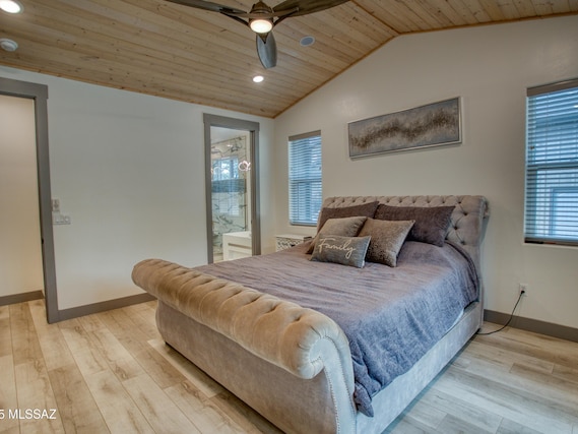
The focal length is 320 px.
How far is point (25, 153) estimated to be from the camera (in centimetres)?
407

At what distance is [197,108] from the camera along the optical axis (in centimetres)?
433

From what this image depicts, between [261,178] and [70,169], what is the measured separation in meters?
2.54

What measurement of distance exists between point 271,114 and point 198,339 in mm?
3829

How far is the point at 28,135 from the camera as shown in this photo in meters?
4.07

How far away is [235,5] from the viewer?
9.00ft

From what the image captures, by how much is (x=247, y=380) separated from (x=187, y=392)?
0.56 metres

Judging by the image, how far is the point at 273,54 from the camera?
2.42 meters

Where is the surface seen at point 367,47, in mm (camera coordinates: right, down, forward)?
(918, -1987, 3751)

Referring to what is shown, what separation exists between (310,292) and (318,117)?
3.14m

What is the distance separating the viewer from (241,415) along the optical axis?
189 centimetres

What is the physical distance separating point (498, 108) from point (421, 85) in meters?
0.83

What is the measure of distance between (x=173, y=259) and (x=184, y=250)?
188 mm

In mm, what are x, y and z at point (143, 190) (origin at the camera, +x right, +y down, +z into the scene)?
(-1770, -322, 3936)

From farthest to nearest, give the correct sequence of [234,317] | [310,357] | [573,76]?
1. [573,76]
2. [234,317]
3. [310,357]

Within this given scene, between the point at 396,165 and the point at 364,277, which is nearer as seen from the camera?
the point at 364,277

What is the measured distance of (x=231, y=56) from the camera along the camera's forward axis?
11.5 feet

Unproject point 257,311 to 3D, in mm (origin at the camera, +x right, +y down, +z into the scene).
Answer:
(-152, 459, 1561)

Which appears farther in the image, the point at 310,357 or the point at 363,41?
the point at 363,41

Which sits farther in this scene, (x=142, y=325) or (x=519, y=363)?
(x=142, y=325)

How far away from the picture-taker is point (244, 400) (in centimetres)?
190

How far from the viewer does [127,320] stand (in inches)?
134

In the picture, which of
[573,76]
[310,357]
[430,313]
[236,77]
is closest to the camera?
[310,357]
